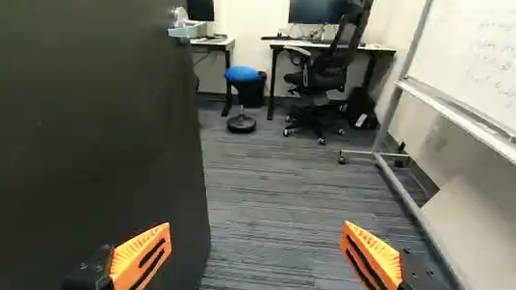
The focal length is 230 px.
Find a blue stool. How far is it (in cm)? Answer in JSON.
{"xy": [246, 79], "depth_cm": 204.7}
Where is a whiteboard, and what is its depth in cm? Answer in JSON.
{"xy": [482, 53], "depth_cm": 95.0}
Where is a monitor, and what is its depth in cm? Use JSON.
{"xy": [320, 2], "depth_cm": 224.1}
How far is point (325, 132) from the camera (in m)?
2.455
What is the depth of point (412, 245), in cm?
127.0
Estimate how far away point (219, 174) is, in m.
1.764
